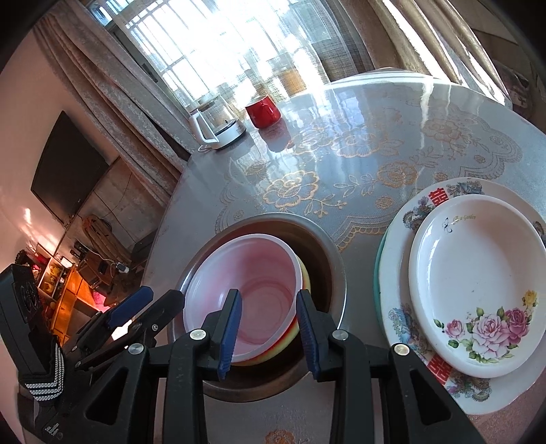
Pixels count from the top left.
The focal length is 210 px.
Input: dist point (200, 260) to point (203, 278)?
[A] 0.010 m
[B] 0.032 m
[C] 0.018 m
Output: B
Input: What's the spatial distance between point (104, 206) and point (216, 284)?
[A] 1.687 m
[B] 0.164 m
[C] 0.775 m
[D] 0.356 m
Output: A
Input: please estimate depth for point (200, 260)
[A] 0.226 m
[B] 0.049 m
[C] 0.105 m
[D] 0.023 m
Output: A
